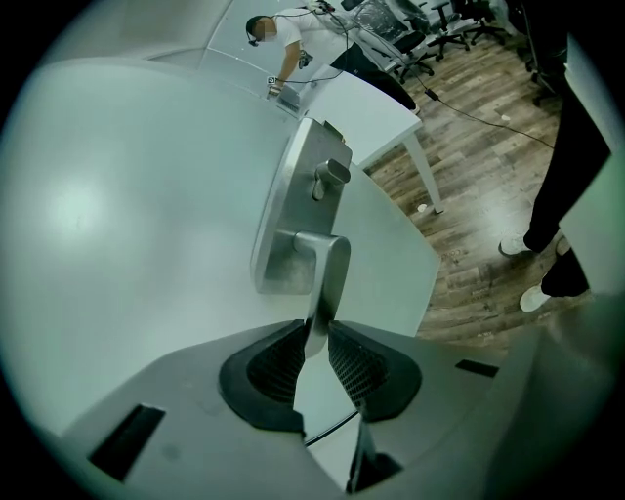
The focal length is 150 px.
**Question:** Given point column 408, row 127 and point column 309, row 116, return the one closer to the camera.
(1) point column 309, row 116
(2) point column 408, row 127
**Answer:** 2

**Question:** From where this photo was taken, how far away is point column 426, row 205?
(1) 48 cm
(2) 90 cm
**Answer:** 2

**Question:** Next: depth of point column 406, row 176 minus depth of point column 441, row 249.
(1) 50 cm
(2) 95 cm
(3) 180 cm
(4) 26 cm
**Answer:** 4

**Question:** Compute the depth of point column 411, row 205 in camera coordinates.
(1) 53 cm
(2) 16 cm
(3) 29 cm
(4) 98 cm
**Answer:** 4

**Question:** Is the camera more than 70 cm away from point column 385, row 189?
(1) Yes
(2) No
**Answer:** 1

